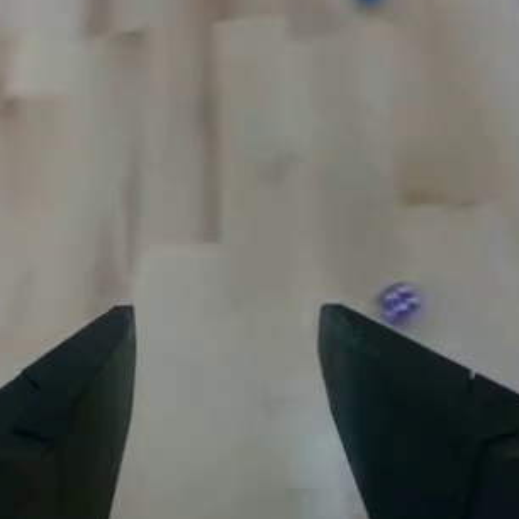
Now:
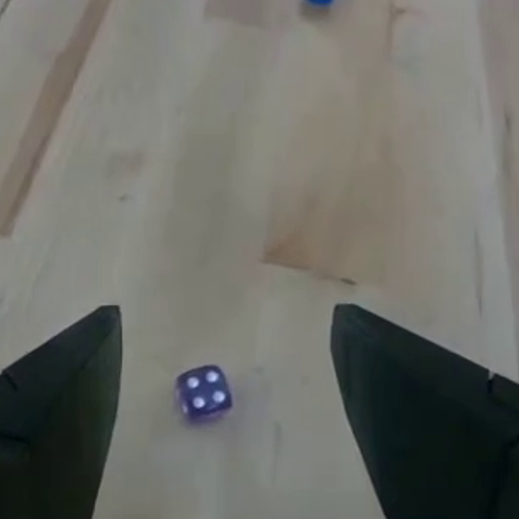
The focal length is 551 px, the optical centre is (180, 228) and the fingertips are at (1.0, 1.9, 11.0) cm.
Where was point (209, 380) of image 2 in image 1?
[400, 292]
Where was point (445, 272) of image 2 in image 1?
out of view
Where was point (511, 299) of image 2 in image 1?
out of view
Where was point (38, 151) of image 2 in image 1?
[215, 176]
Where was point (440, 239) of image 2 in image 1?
out of view
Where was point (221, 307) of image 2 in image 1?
[386, 245]
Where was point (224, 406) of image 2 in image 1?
[416, 306]
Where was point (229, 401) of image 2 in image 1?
[419, 302]
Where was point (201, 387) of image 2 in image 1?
[395, 298]
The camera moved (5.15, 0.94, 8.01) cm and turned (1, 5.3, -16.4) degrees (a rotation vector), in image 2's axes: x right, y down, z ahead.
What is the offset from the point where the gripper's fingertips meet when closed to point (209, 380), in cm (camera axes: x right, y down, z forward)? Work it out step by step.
In image 1: (400, 292)
Lens distortion: small
With the camera's turn undone = (400, 292) rotated by (-1, -5.3, 16.4) degrees = (317, 350)
Parallax in x = 317 - 209 = 108 px
Pixels from centre = 317 - 180 = 137 px
Depth = (focal length * move right - pixels from centre * move ahead) / parallax = (551 * 5.15 - 137 * 8.01) / 108 = (2837.65 - 1097.37) / 108 = 1740.28 / 108 = 16.1 cm
Right of the camera = (x - centre x) * depth / focal length = (209 - 180) * 16.1 / 551 = 0.8 cm
Down from the camera = (y - centre y) * depth / focal length = (380 - 228) * 16.1 / 551 = 4.4 cm
From the fingertips = (right, down, depth) - fingertips = (0.8, 4.4, 16.1) - (1.0, 1.9, 11.0) = (-0.2, 2.5, 5.1) cm
Between the fingers? no
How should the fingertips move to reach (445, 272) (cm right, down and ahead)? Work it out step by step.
In image 1: out of view, so can't triangulate
Depth ~ 19.7 cm
Right of the camera = (x - centre x) * depth / focal length = (445 - 180) * 19.7 / 551 = 9.5 cm
Down from the camera = (y - centre y) * depth / focal length = (272 - 228) * 19.7 / 551 = 1.6 cm
From the fingertips = (right, down, depth) - fingertips = (9.5, 1.6, 19.7) - (1.0, 1.9, 11.0) = (8.5, -0.3, 8.7) cm
Between the fingers? no
